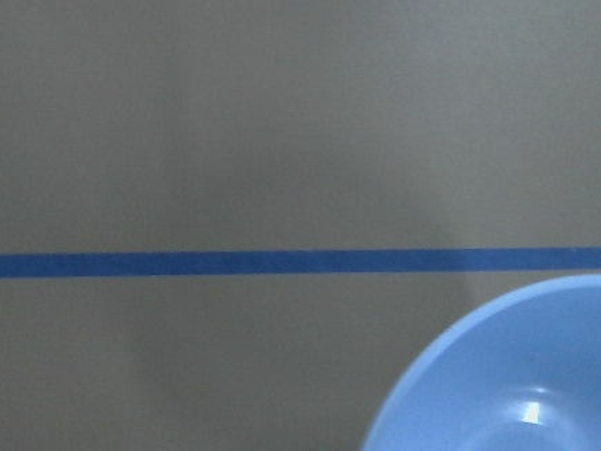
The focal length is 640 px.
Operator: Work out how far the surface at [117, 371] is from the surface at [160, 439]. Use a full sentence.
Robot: A string stretched from the surface at [117, 371] to the surface at [160, 439] would measure 3.2 cm.
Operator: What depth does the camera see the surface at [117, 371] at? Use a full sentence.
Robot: In camera coordinates, the surface at [117, 371] has a depth of 26.0 cm.
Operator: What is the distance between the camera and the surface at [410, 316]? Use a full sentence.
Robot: From the viewpoint of this photo, the surface at [410, 316] is 27.5 cm away.
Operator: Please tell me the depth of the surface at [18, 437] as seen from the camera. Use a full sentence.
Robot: The camera sees the surface at [18, 437] at a depth of 25.5 cm.
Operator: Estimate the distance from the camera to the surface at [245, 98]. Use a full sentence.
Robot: The surface at [245, 98] appears at a camera distance of 27.9 cm.
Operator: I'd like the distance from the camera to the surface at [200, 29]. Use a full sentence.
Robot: The camera's distance to the surface at [200, 29] comes out to 28.0 cm.
